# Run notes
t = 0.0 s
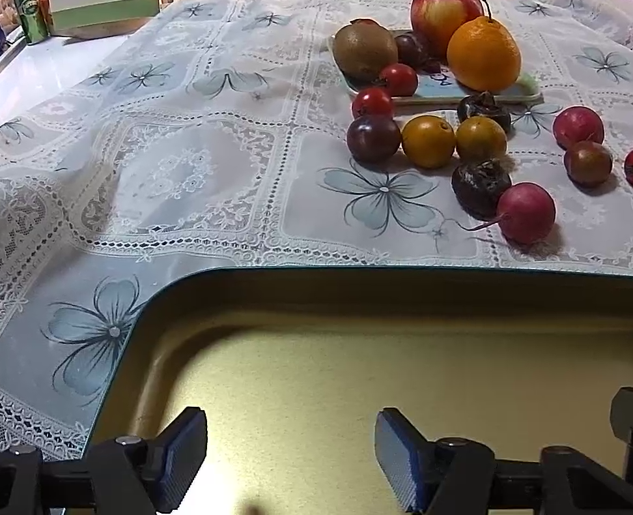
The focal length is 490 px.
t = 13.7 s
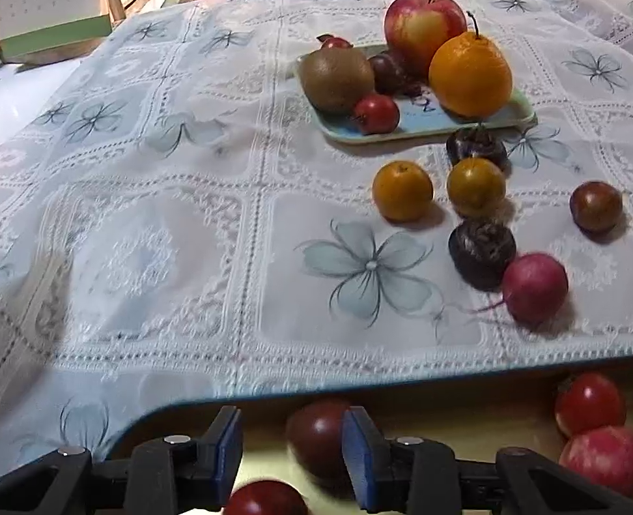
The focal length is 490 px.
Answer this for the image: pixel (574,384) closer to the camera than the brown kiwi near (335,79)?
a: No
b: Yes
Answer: b
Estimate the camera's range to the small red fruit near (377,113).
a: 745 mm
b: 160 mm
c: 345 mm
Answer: c
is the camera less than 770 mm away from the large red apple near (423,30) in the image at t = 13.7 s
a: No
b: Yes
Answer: b
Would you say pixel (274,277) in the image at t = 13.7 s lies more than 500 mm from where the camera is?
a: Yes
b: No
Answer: b
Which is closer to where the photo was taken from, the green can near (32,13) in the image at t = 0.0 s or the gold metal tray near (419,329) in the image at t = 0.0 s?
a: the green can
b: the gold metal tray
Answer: b
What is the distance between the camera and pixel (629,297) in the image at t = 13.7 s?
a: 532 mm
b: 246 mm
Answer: b
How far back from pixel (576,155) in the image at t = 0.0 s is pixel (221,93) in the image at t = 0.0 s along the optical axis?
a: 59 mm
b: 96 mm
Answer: a
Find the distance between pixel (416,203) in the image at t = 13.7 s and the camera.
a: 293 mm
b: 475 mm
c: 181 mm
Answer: a
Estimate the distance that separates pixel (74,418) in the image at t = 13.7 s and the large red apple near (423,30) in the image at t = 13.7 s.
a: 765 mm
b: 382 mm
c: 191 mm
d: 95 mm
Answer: b
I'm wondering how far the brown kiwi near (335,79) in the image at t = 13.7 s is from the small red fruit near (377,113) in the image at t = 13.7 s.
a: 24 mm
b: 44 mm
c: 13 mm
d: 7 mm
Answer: b
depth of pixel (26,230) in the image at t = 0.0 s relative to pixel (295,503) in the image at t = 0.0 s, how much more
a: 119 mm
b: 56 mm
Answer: b
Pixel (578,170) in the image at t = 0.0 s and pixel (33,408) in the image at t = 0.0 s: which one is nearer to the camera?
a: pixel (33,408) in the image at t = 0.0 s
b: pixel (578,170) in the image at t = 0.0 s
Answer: a
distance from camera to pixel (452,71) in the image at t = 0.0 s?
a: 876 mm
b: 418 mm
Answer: b
